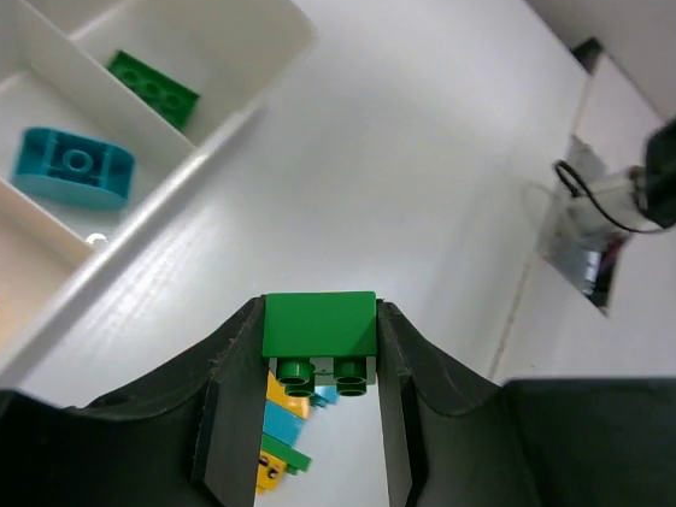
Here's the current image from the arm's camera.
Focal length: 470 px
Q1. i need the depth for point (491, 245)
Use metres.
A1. 0.492 meters

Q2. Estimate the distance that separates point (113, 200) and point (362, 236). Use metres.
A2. 0.203 meters

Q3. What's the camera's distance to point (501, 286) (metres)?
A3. 0.485 meters

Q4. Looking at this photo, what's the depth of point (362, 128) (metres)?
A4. 0.446 meters

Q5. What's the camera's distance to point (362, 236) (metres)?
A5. 0.416 meters

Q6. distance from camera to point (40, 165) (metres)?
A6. 0.274 meters

